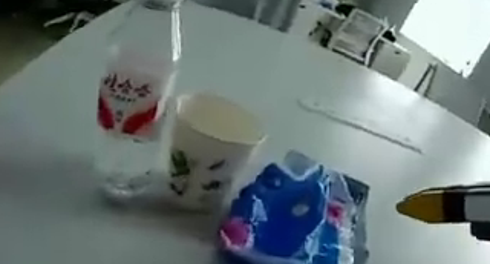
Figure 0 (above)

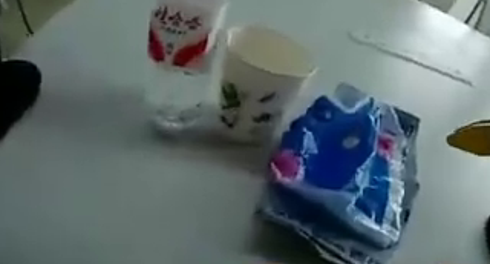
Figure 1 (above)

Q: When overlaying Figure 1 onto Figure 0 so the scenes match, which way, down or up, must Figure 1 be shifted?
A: Down.
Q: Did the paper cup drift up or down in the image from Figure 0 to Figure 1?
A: Up.
